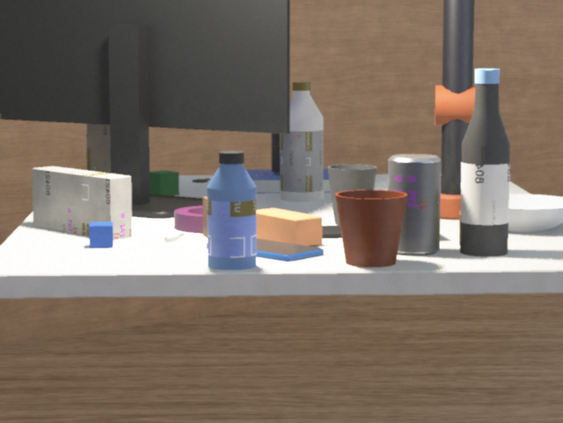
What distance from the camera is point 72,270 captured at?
171.8 cm

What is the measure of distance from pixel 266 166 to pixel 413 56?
807 millimetres

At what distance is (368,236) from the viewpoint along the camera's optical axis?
1.727 m

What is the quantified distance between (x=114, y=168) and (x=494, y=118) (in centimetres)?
67.0

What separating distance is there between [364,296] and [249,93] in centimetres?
365.9

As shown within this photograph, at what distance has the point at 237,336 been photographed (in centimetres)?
503.5

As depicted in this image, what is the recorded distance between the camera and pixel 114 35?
219.1 centimetres

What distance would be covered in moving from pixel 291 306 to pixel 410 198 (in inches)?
147.69

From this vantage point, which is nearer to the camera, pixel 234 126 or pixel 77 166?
pixel 234 126

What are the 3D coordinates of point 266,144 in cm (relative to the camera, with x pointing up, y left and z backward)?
(25.1, 5.7, -542.1)

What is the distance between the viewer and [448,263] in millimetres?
1768

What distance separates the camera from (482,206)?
70.98 inches

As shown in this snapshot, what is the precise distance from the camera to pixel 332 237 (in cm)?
194.7

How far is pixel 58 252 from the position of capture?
1847 mm

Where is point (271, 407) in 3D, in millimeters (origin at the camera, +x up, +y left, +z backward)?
(-558, 29, -4143)

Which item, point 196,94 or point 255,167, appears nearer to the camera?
point 196,94

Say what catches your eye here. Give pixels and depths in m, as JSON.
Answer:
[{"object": "cube", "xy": [164, 182], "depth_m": 2.381}, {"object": "monitor", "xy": [147, 73], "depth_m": 2.196}]

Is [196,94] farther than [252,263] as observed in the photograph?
Yes
